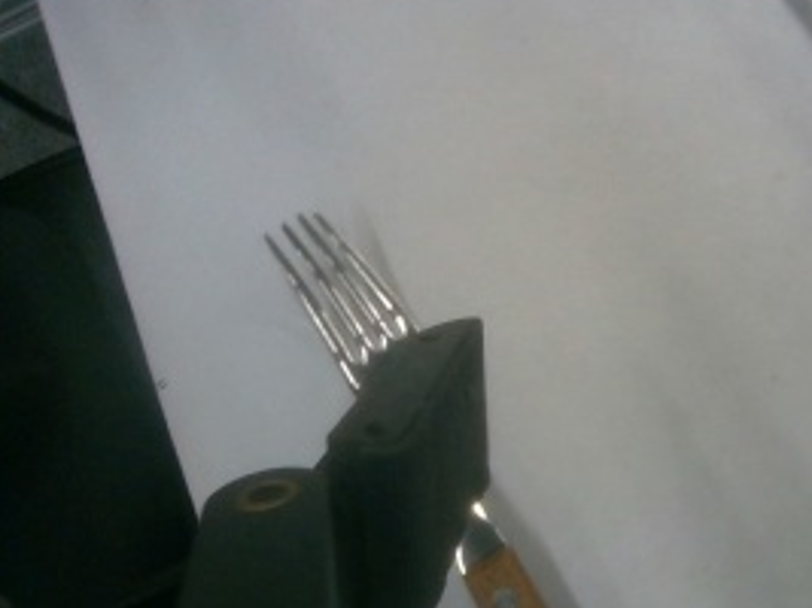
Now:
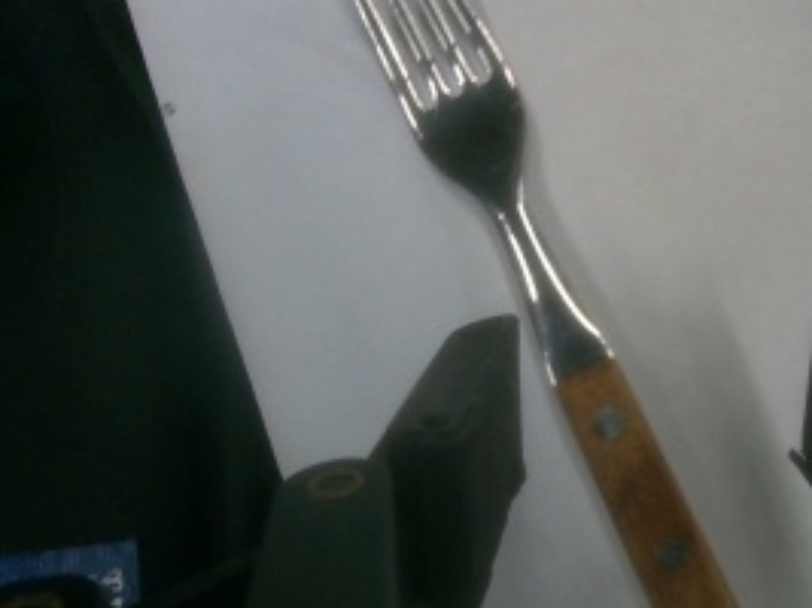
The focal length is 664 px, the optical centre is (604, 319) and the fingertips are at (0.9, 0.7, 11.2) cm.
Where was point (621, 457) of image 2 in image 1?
out of view
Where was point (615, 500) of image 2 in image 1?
out of view
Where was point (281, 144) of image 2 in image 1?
[249, 406]
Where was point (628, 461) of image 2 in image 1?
out of view
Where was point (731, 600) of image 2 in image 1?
out of view
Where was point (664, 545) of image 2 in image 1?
out of view
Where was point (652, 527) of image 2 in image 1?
out of view
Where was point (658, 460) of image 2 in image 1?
out of view
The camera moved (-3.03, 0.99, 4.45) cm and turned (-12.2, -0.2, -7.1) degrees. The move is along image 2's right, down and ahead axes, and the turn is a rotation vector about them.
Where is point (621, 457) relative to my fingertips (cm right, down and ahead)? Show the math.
Same point in image 1: out of view, so can't triangulate
Estimated depth ≈ 12.5 cm
Right of the camera = (x − centre x) × depth ÷ focal length = (621 − 604) × 12.5 ÷ 664 = 0.3 cm
Down from the camera = (y − centre y) × depth ÷ focal length = (457 − 319) × 12.5 ÷ 664 = 2.6 cm
From the fingertips = (right, down, depth) − fingertips = (0.3, 2.6, 12.5) − (0.9, 0.7, 11.2) = (-0.6, 1.9, 1.3) cm
Between the fingers? no
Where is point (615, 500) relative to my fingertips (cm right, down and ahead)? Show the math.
Same point in image 1: out of view, so can't triangulate
Estimated depth ≈ 12.5 cm
Right of the camera = (x − centre x) × depth ÷ focal length = (615 − 604) × 12.5 ÷ 664 = 0.2 cm
Down from the camera = (y − centre y) × depth ÷ focal length = (500 − 319) × 12.5 ÷ 664 = 3.4 cm
From the fingertips = (right, down, depth) − fingertips = (0.2, 3.4, 12.5) − (0.9, 0.7, 11.2) = (-0.7, 2.7, 1.3) cm
Between the fingers? no
